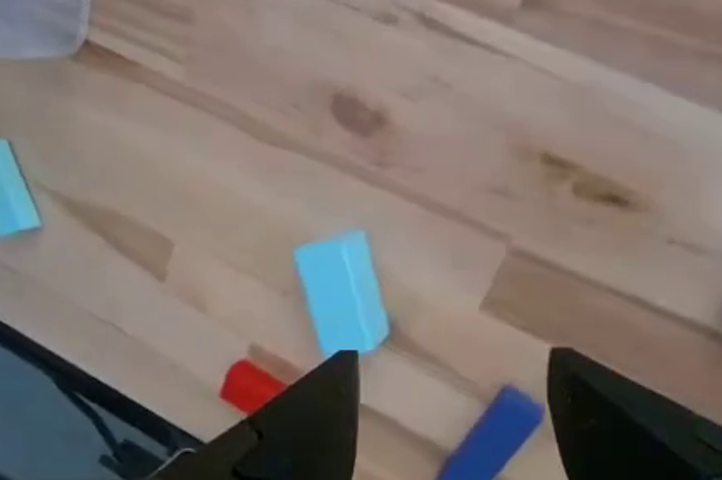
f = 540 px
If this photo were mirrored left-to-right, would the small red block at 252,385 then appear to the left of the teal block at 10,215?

yes

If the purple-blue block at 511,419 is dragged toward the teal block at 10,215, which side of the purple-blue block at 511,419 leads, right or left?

left

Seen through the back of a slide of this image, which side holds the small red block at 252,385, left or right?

right

